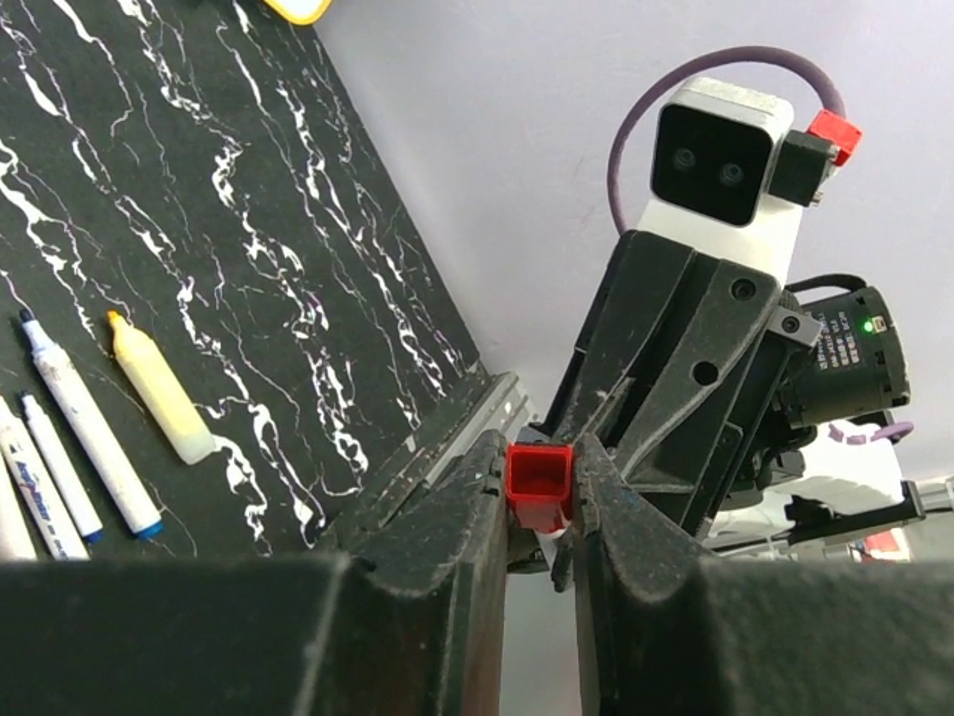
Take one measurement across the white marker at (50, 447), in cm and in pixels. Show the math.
True size ≈ 8.5 cm
Endpoints: (24, 393), (96, 540)
Size in the image = √((96 - 24)² + (540 - 393)²) = 164 px
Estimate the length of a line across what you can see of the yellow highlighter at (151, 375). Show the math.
True size ≈ 10.2 cm
Endpoints: (110, 312), (203, 456)
Size in the image = √((203 - 110)² + (456 - 312)²) = 171 px
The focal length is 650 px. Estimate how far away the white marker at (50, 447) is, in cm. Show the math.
Distance = focal length · true size / size in the image = 650 · 8.5 / 164 = 33.7 cm
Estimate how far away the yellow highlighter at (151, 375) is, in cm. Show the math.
Distance = focal length · true size / size in the image = 650 · 10.2 / 171 = 38.8 cm
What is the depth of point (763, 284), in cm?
21.0
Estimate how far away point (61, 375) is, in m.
0.34
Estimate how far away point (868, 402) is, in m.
0.28
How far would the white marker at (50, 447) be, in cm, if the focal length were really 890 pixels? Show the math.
Distance = focal length · true size / size in the image = 890 · 8.5 / 164 = 46.1 cm
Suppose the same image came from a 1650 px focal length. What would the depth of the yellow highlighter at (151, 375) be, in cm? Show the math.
Distance = focal length · true size / size in the image = 1650 · 10.2 / 171 = 98.4 cm
